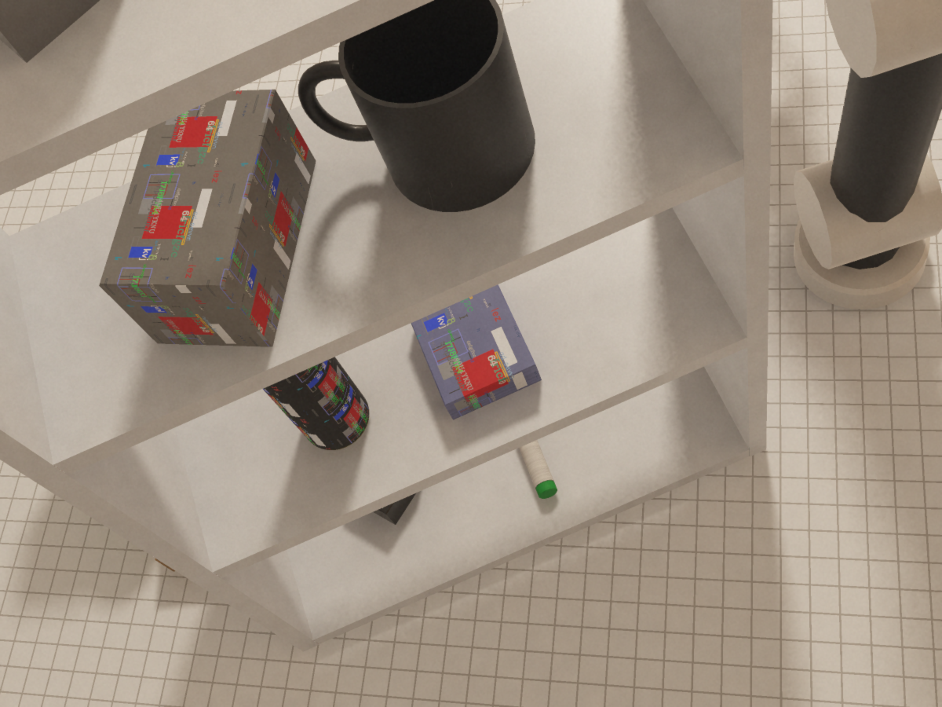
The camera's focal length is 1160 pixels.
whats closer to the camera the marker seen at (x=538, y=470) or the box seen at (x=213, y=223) the box
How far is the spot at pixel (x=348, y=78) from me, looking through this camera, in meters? 0.610 m
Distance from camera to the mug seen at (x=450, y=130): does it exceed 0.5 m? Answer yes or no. yes
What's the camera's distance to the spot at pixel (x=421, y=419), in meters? 0.870 m
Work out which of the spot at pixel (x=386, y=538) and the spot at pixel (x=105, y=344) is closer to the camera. the spot at pixel (x=105, y=344)
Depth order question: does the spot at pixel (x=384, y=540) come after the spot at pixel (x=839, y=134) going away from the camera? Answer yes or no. yes
